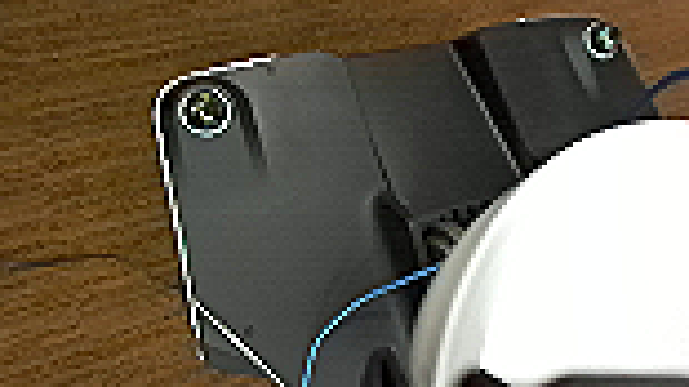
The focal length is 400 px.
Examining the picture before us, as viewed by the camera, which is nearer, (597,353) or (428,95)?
(597,353)

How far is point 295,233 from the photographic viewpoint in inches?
16.38

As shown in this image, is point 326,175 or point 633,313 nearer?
point 633,313

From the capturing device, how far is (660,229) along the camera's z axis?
0.150 meters

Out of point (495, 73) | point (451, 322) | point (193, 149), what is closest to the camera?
point (451, 322)

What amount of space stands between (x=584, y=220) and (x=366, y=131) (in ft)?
1.111

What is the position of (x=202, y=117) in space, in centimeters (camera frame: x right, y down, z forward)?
(-15.1, -8.1, 42.7)

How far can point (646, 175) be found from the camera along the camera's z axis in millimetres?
144

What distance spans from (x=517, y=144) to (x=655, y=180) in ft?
1.261

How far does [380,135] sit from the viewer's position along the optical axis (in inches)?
20.03

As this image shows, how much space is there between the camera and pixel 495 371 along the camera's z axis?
14.0cm

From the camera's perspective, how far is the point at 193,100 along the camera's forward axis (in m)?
0.429

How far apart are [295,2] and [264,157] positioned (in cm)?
32.3

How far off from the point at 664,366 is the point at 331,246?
30.1 centimetres

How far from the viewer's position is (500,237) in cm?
13.5

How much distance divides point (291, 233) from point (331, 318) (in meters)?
0.093

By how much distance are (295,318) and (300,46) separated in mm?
387

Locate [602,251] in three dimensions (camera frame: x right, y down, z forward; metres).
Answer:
(0.093, 0.021, 0.147)

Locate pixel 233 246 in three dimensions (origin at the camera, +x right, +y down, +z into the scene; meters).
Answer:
(-0.111, 0.053, 0.403)

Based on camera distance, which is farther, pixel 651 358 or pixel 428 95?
pixel 428 95

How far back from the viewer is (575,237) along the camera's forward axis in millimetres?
144

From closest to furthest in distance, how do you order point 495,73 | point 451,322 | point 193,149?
point 451,322, point 193,149, point 495,73

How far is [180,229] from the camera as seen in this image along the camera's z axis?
399 mm
